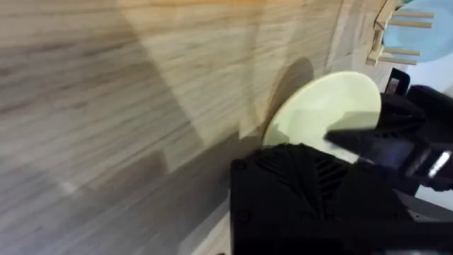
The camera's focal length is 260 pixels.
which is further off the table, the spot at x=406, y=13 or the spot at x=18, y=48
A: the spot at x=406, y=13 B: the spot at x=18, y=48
A

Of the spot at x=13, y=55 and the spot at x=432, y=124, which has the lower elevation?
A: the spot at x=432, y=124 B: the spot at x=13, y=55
B

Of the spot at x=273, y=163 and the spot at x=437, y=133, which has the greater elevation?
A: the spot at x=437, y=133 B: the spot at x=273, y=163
A

